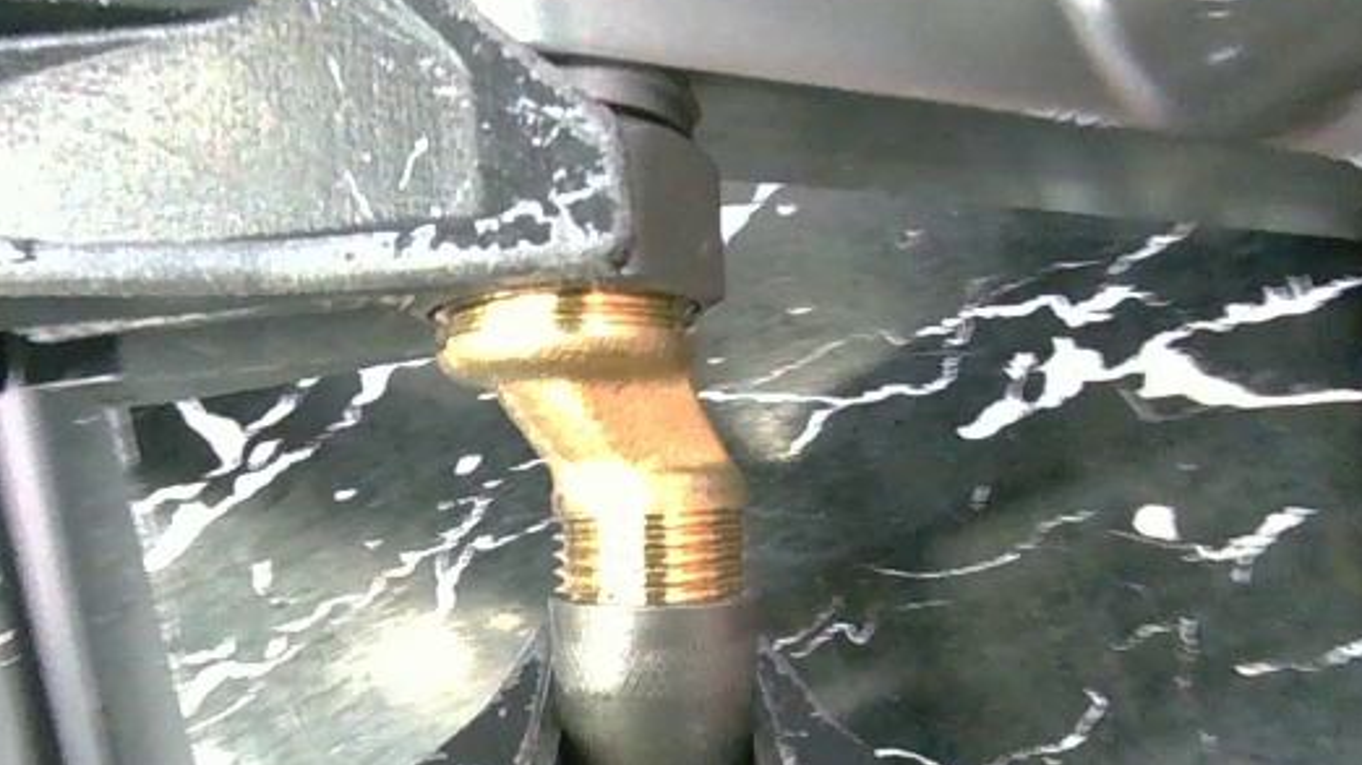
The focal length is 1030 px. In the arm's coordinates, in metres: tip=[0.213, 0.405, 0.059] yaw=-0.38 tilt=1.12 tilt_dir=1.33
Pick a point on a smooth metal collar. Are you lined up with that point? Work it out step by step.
Smooth metal collar: at (653, 674)
Spot straight below the gripper: (663, 648)
Gap right in the picture ≈ 0.014 m
Gap up in the picture ≈ -0.007 m
Picture right, in the arm's axes = (cos(yaw), sin(yaw)) = (cos(-0.38), sin(-0.38)) = (0.929, -0.371)
Picture up, in the arm's axes = (-sin(yaw), cos(yaw)) = (0.371, 0.929)
Move = gap right × picture right + gap up × picture up = 0.014 × (0.929, -0.371) + (-0.007) × (0.371, 0.929) = (0.010, -0.012) m
Goal = tip + move = (0.213, 0.405) + (0.010, -0.012) = (0.223, 0.393) m
Distance to move = √(0.010² + (-0.012)²) = 0.016 m
Lined up (within 0.02 m)? 0.016 < 0.02, so yes
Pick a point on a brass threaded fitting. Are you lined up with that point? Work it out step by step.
Brass threaded fitting: at (609, 468)
Spot straight below the gripper: (663, 648)
Gap right in the picture ≈ 0.012 m (measured in the arm's xy plane; from this camera angle, the point appears left of the landing spot)
Gap up in the picture ≈ 0.011 m
Picture right, in the arm's axes = (cos(yaw), sin(yaw)) = (cos(-0.38), sin(-0.38)) = (0.929, -0.371)
Picture up, in the arm's axes = (-sin(yaw), cos(yaw)) = (0.371, 0.929)
Move = gap right × picture right + gap up × picture up = 0.012 × (0.929, -0.371) + 0.011 × (0.371, 0.929) = (0.015, 0.006) m
Goal = tip + move = (0.213, 0.405) + (0.015, 0.006) = (0.228, 0.411) m
Distance to move = √(0.015² + 0.006²) = 0.016 m
Lined up (within 0.02 m)? 0.016 < 0.02, so yes
